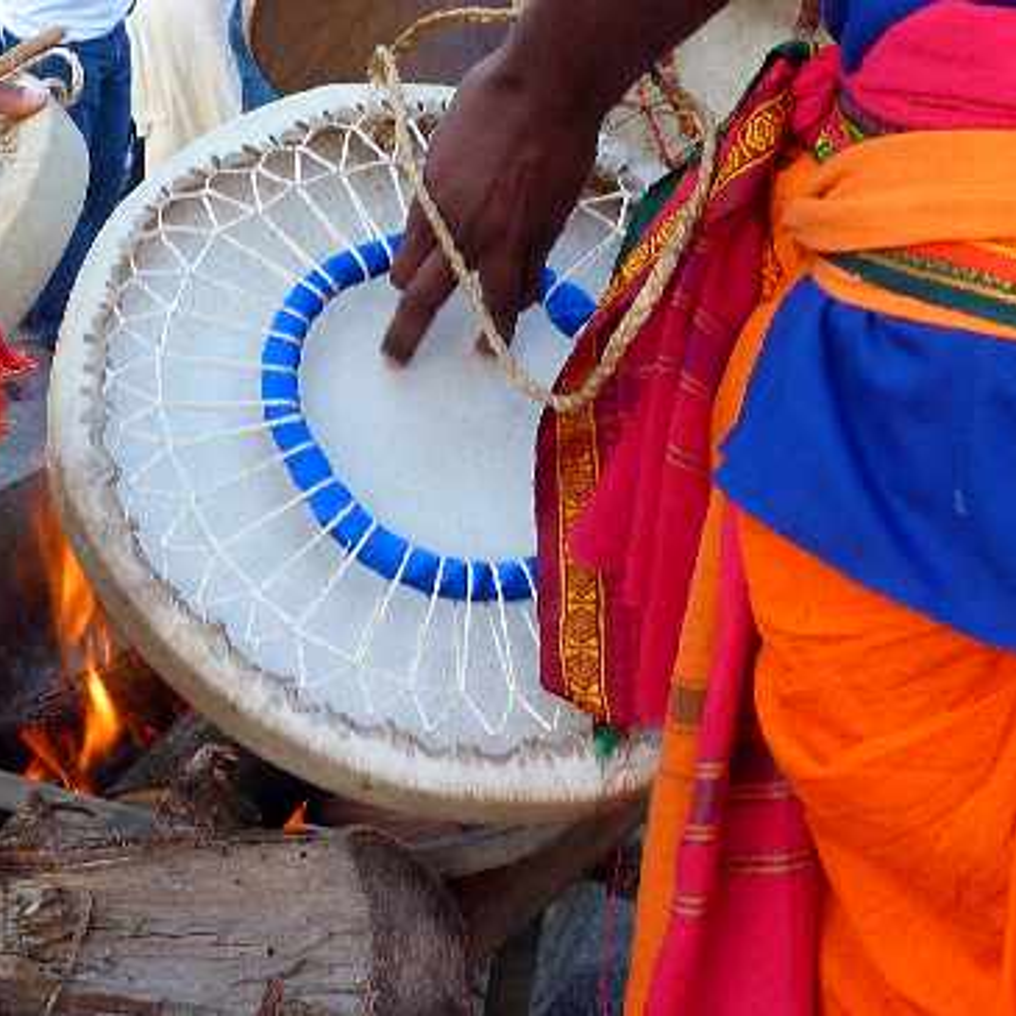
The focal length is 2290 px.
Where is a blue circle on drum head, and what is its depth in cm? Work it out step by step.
Position in the image: (327, 477)
Edges: (324, 260), (441, 597)
Apparent span = sqrt((441 - 324)^2 + (597 - 260)^2) = 357 px
Real span ≈ 21.2 cm
Depth = focal length * real span / apparent span = 2290 * 21.2 / 357 = 136.0 cm
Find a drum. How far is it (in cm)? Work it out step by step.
Position in the image: (327, 471)
Edges: (215, 132), (449, 816)
Apparent span = sqrt((449 - 215)^2 + (816 - 132)^2) = 723 px
Real span ≈ 42.8 cm
Depth = focal length * real span / apparent span = 2290 * 42.8 / 723 = 135.6 cm
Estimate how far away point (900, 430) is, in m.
0.843
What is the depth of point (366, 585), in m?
1.346
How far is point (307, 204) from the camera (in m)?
1.420
